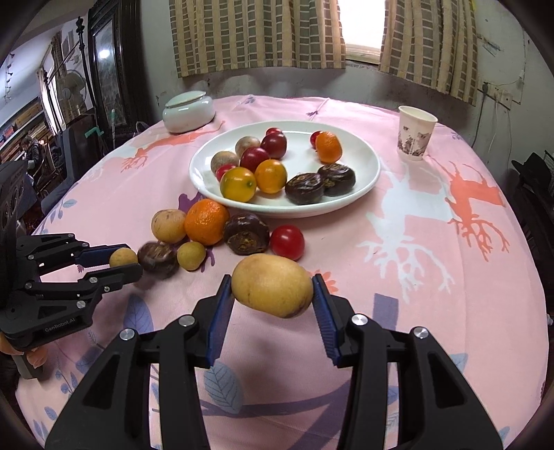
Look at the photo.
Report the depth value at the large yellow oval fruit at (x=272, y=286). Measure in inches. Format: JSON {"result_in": 4}
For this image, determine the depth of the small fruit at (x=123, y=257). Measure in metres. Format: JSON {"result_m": 0.15}
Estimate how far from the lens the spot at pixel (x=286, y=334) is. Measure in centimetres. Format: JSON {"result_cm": 15}
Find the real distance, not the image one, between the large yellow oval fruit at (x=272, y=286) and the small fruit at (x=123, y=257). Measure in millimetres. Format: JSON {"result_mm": 142}
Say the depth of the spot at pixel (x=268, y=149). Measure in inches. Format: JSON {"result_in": 11}
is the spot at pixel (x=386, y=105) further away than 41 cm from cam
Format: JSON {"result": true}
